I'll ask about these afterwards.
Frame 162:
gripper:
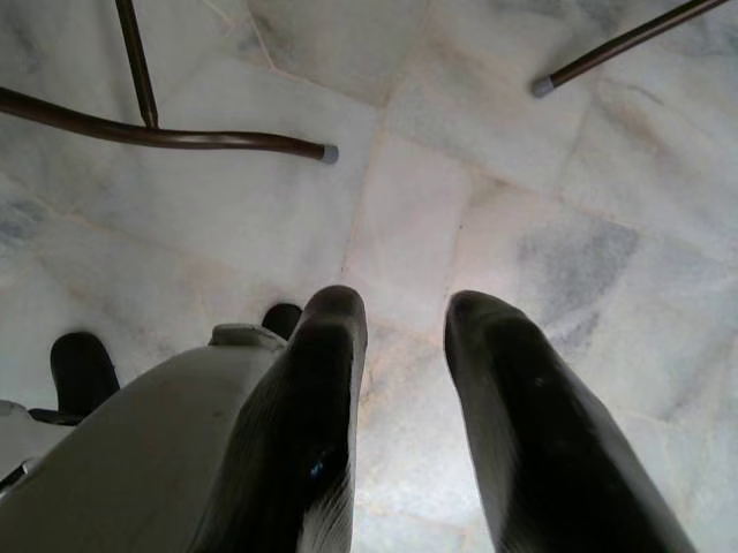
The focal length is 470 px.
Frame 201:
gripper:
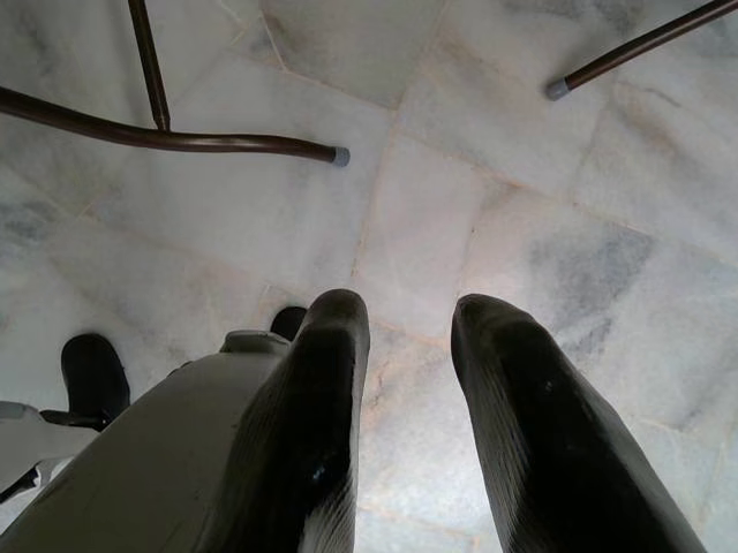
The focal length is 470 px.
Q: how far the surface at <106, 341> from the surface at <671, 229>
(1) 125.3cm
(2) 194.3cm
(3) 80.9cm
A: 3
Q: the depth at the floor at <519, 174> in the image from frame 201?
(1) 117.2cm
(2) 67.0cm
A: 2
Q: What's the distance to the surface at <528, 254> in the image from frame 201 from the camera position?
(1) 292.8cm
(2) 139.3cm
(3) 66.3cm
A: 3
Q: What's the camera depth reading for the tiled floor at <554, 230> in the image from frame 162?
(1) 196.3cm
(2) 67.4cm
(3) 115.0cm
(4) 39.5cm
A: 2
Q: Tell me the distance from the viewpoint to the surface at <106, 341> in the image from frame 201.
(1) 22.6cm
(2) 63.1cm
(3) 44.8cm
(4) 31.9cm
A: 2
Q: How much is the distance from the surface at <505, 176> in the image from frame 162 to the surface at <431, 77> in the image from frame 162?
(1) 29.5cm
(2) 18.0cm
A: 2
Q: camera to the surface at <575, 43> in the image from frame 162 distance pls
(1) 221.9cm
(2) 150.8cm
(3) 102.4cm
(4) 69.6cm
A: 4
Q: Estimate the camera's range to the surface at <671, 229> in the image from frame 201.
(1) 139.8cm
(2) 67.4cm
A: 2
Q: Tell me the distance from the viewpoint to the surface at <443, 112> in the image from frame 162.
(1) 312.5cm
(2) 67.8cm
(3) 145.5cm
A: 2
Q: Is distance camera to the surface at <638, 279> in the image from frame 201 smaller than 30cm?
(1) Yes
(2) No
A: 2
